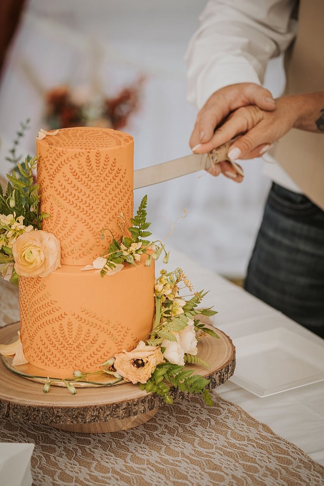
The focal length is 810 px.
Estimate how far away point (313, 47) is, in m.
1.34
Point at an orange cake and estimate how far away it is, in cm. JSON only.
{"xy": [79, 224], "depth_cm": 84.5}
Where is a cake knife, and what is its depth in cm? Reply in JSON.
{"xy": [182, 167], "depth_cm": 100.3}
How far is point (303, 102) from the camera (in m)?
1.25
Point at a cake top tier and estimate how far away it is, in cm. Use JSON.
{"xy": [85, 189], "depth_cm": 83.3}
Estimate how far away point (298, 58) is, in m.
1.38
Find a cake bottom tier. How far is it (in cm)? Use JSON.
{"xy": [84, 317], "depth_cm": 84.2}
